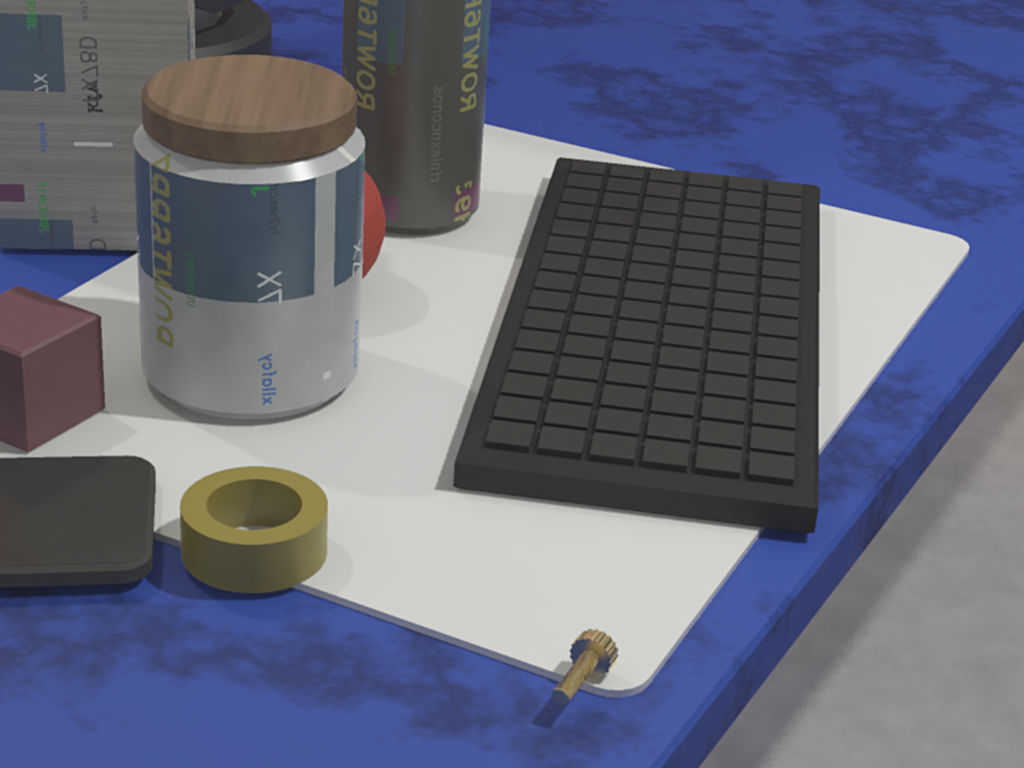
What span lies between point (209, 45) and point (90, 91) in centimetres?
19.8

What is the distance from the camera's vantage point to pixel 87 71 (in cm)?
81.5

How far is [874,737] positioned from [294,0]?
98.3 cm

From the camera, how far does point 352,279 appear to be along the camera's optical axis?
727 mm

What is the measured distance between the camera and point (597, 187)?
910 millimetres

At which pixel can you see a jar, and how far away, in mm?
[249, 234], 688 mm

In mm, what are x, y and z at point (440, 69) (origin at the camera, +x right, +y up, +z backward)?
(-32, 139, -848)

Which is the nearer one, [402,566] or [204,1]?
[402,566]

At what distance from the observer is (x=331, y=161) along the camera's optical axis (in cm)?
69.5

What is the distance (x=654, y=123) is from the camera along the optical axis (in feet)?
3.433

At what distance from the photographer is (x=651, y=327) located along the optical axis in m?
0.782

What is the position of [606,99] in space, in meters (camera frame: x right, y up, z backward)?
(0.053, 0.159, -1.075)

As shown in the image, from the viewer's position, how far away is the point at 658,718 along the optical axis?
591 millimetres

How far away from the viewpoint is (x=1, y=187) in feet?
2.745

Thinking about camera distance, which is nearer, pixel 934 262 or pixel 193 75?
pixel 193 75

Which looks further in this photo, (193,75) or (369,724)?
(193,75)

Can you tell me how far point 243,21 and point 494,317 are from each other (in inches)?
12.42

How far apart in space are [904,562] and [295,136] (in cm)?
154.0

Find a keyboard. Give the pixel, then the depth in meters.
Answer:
(659, 350), 0.771 meters
